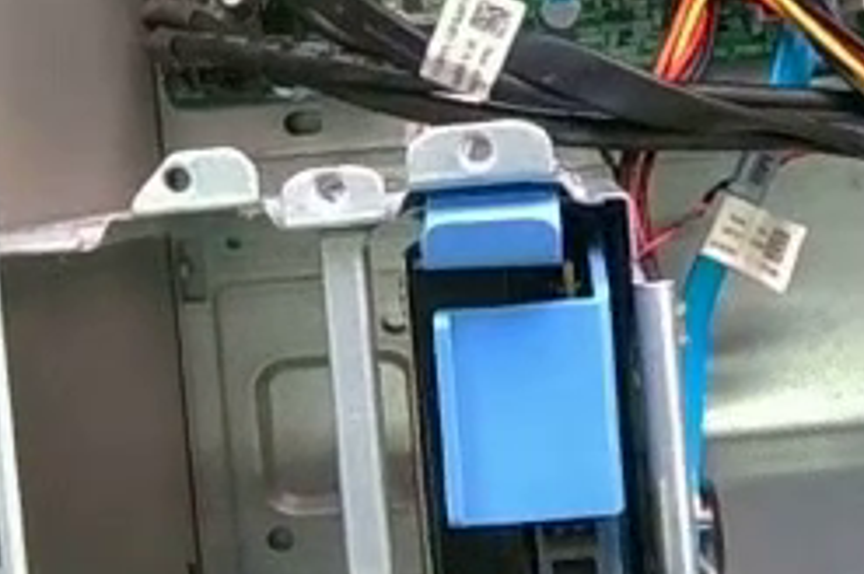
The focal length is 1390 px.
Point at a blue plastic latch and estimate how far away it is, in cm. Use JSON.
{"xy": [526, 372], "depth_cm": 16.4}
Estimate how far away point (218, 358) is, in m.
0.32
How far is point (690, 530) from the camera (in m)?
0.18
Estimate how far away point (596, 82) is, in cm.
23.5
